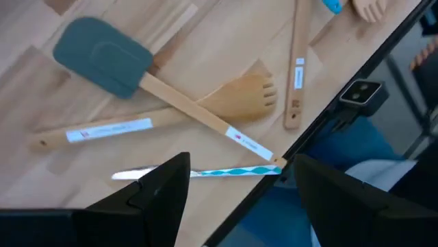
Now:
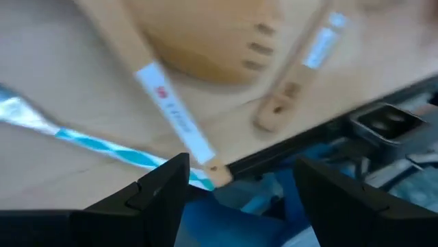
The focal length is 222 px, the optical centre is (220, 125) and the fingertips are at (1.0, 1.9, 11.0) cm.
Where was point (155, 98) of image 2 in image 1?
[236, 140]
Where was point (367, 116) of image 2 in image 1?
[347, 93]
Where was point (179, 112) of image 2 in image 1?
[248, 141]
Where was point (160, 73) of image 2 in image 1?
[234, 129]
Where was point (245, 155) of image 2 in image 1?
[289, 146]
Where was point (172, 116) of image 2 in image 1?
[246, 144]
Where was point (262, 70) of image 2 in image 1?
[275, 102]
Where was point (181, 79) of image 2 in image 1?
[243, 126]
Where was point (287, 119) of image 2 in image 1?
[300, 118]
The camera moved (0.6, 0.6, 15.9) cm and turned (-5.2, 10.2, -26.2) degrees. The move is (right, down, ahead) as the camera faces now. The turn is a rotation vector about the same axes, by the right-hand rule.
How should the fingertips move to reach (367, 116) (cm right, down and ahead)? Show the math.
Match in image 1: (347, 93)
Lens distortion: small
With the camera's turn undone = (347, 93) rotated by (5.2, -10.2, 26.2) degrees = (306, 123)
Parallax in x = 306 - 367 = -61 px
Pixels from centre = 306 - 220 = 86 px
Depth = (focal length · move right - pixels from centre · move ahead) / parallax = (222 · 0.6 - 86 · 15.9) / (-61) = (133.2 - 1367.4) / (-61) = -1234.2 / (-61) = 20.2 cm
Right of the camera ≈ 13.5 cm
Down from the camera ≈ -0.8 cm
Offset = (right, down, depth) - fingertips = (13.5, -0.8, 20.2) - (1.0, 1.9, 11.0) = (12.5, -2.7, 9.2) cm
Would closing now pinch that exact spot? no
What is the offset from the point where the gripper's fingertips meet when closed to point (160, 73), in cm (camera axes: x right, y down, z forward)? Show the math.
Match in image 1: (234, 129)
Lens distortion: small
With the camera's turn undone = (234, 129) rotated by (5.2, -10.2, 26.2) degrees = (197, 106)
Parallax in x = 197 - 160 = 37 px
Pixels from centre = 197 - 220 = -23 px
Depth = (focal length · move right - pixels from centre · move ahead) / parallax = (222 · 0.6 - (-23) · 15.9) / 37 = (133.2 - (-365.7)) / 37 = 498.9 / 37 = 13.5 cm
Right of the camera = (x - centre x) · depth / focal length = (160 - 220) · 13.5 / 222 = -3.6 cm
Down from the camera = (y - centre y) · depth / focal length = (73 - 125) · 13.5 / 222 = -3.2 cm
Offset = (right, down, depth) - fingertips = (-3.6, -3.2, 13.5) - (1.0, 1.9, 11.0) = (-4.6, -5.1, 2.5) cm
Would closing now pinch that exact spot? no
